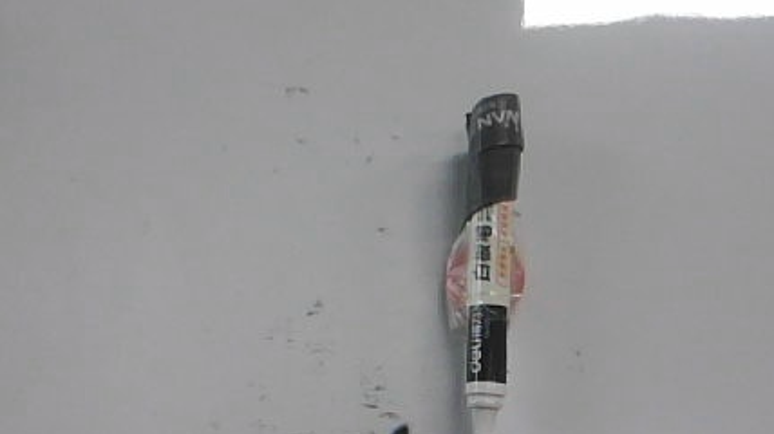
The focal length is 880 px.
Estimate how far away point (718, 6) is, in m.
0.359
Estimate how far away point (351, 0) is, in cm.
36.7
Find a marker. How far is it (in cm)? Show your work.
Pixel: (492, 123)
Edges: (467, 282), (510, 283)
Size in the image = √((510 − 467)² + (283 − 282)²) = 43 px
True size ≈ 1.5 cm
Distance = focal length × true size ÷ size in the image = 880 × 1.5 ÷ 43 = 30.7 cm
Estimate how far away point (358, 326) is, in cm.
34.0
